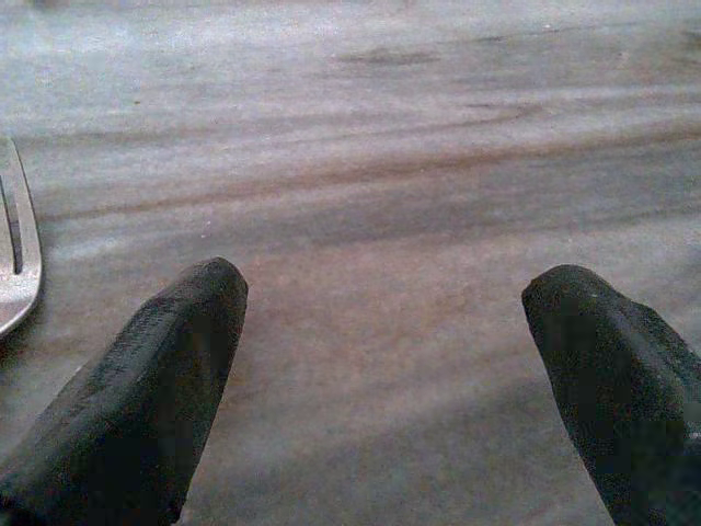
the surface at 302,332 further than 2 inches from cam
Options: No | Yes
Yes
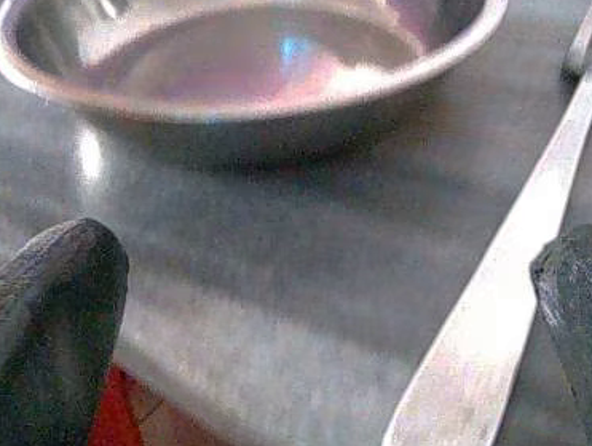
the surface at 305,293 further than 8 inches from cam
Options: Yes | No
No
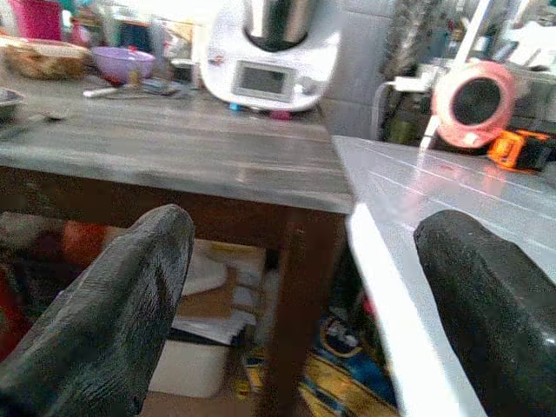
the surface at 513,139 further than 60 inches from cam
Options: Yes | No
No
